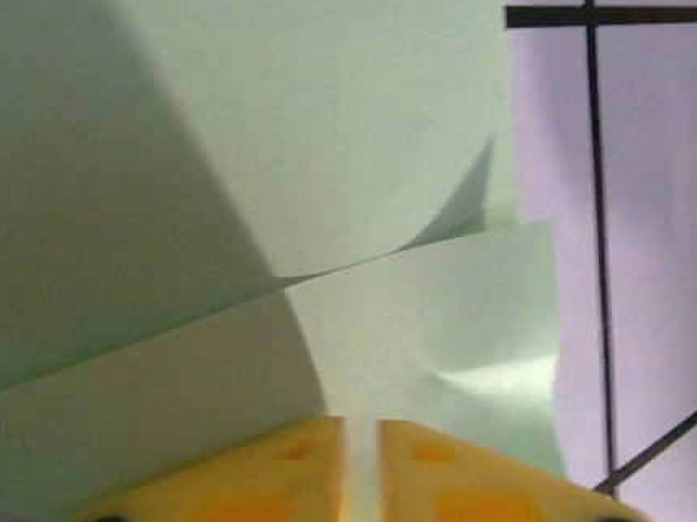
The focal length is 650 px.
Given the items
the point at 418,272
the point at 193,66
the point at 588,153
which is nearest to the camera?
the point at 193,66

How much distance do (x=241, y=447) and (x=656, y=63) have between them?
11.9cm

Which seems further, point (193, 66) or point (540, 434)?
point (540, 434)

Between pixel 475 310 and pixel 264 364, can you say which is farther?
pixel 475 310

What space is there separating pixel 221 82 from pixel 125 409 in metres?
0.041

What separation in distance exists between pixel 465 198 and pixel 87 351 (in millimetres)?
63

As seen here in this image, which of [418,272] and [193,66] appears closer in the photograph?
[193,66]

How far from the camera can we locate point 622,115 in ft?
0.437

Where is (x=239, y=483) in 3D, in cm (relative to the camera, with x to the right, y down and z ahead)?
(-1.2, 2.5, 7.3)

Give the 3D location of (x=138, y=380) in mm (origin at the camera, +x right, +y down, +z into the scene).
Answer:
(-25, 14, 79)

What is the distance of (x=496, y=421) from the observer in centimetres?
12.0

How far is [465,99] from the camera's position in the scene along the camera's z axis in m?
0.106

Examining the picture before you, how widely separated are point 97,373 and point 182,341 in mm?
11

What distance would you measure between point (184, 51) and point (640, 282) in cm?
11.3

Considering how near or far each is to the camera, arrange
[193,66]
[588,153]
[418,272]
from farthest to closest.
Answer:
[588,153] > [418,272] > [193,66]

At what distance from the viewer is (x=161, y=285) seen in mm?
79

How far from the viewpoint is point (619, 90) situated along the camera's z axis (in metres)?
0.131

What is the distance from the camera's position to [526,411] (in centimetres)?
12.5

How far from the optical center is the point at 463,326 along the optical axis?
11.2cm

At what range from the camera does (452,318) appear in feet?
0.360

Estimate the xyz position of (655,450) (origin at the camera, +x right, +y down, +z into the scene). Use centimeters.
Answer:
(7.3, 4.5, 15.7)

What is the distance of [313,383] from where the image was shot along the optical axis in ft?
0.309

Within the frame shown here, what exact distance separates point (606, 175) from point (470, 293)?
45 millimetres
